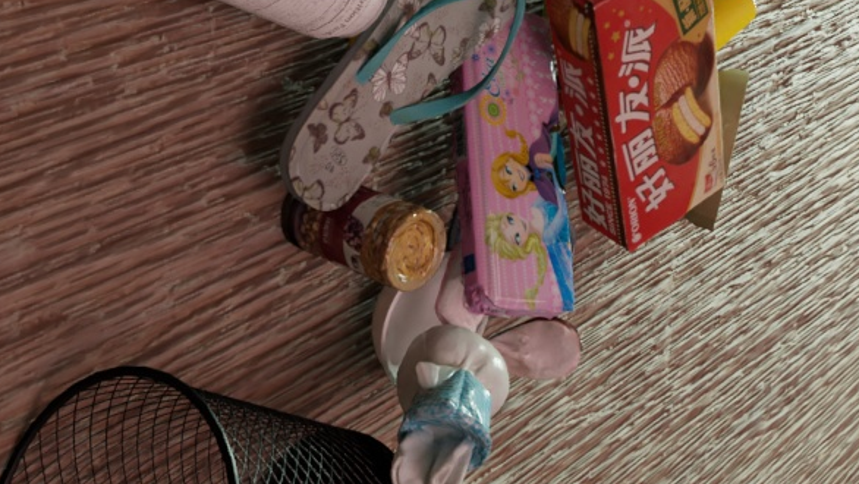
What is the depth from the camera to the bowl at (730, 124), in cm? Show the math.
Edges: (735, 69), (699, 228)
True span across the line of sight ~ 15.0 cm
Span in the image = sqrt((735 - 699)**2 + (228 - 69)**2) = 163 px
Focal length ~ 1350 px
Distance from the camera = focal length * true span / span in the image = 1350 * 15.0 / 163 = 124.2 cm
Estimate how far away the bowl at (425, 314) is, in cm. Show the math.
Edges: (385, 372), (486, 316)
True span across the line of sight ~ 8.6 cm
Span in the image = sqrt((486 - 385)**2 + (372 - 316)**2) = 115 px
Distance from the camera = focal length * true span / span in the image = 1350 * 8.6 / 115 = 101.0 cm
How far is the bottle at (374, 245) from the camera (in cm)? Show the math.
Edges: (281, 205), (442, 260)
True span across the line of sight ~ 11.4 cm
Span in the image = sqrt((442 - 281)**2 + (260 - 205)**2) = 170 px
Distance from the camera = focal length * true span / span in the image = 1350 * 11.4 / 170 = 90.5 cm
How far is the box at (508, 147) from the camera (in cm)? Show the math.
Edges: (501, 27), (520, 317)
True span across the line of sight ~ 21.2 cm
Span in the image = sqrt((520 - 501)**2 + (317 - 27)**2) = 291 px
Distance from the camera = focal length * true span / span in the image = 1350 * 21.2 / 291 = 98.4 cm
